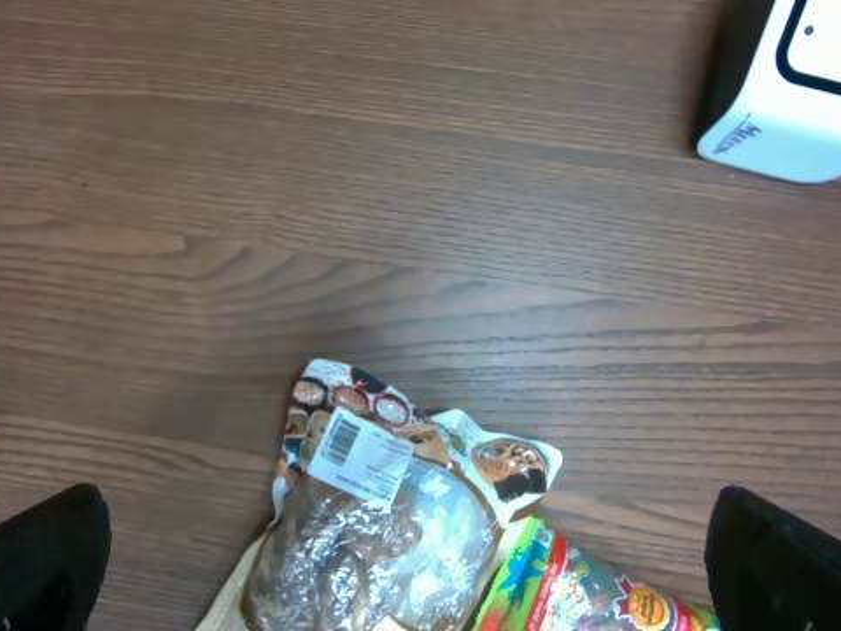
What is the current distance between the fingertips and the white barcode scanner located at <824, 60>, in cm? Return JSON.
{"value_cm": 34.5}
